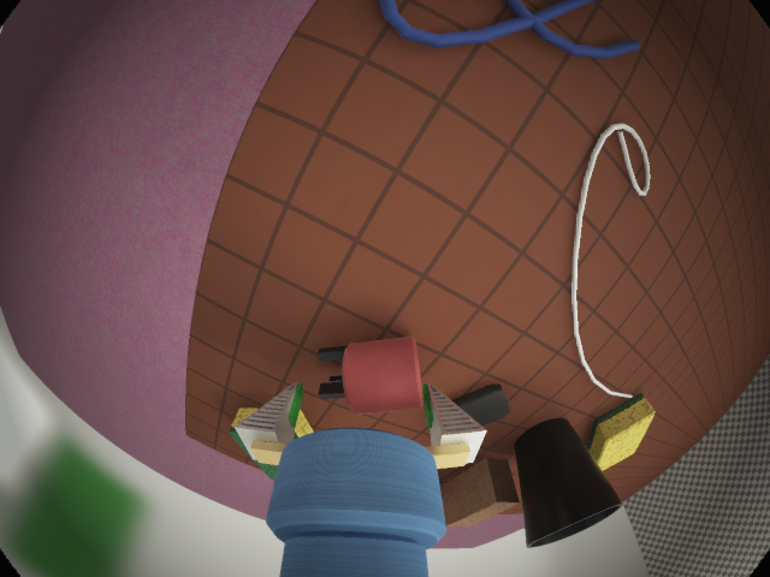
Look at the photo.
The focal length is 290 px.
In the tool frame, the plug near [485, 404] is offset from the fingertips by 8 cm right, 2 cm down and 0 cm forward.
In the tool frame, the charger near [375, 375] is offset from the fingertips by 1 cm right, 3 cm up and 2 cm back.
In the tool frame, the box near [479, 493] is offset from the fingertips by 10 cm right, 13 cm down and 2 cm back.
